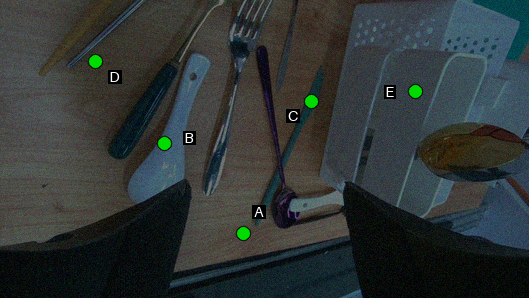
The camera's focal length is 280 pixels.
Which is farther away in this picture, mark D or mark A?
Mark A.
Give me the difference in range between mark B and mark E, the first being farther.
36 millimetres.
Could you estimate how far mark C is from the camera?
297 millimetres.
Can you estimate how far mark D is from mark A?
226 millimetres.
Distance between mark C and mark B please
158 millimetres.
